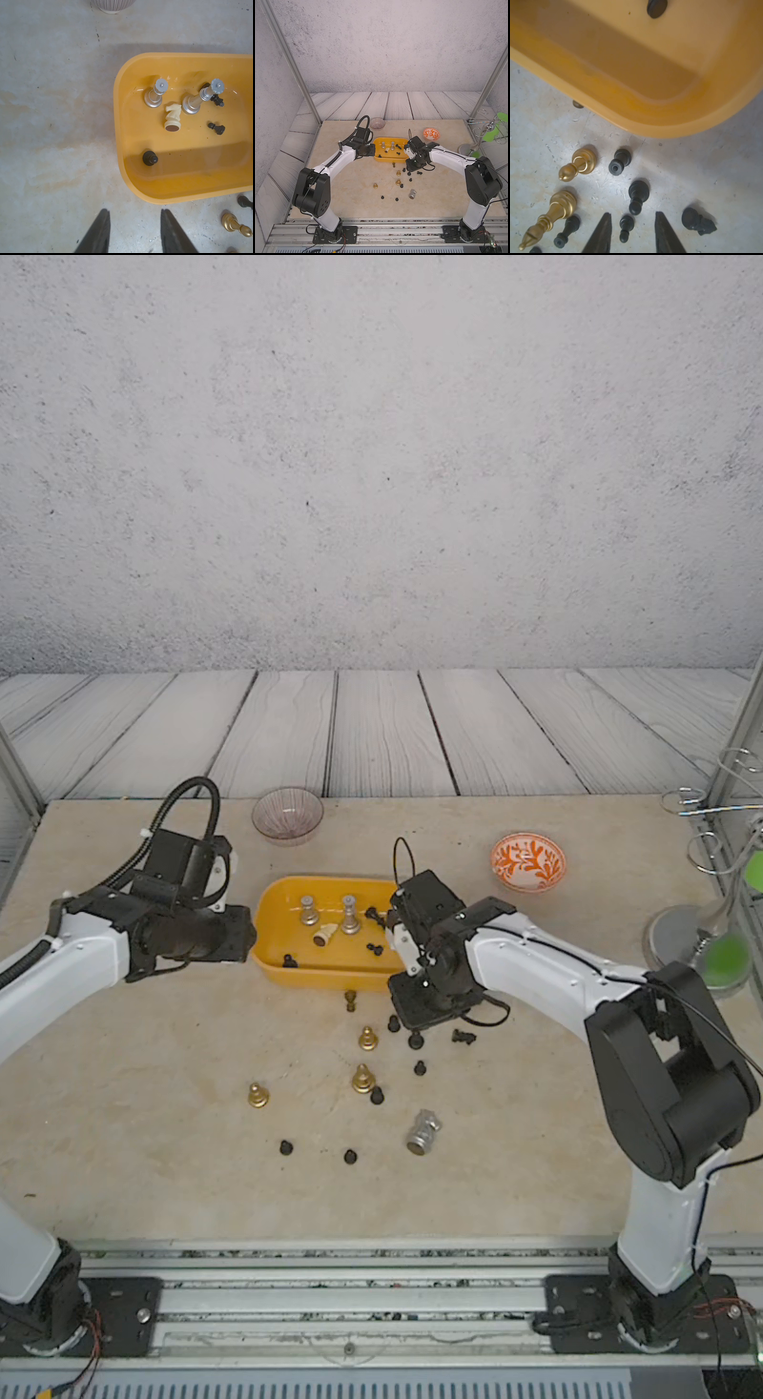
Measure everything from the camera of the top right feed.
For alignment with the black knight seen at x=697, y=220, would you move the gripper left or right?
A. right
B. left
A
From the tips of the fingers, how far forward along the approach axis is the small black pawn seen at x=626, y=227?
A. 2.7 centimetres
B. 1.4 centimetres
A
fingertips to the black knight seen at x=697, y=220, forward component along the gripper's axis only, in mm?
20 millimetres
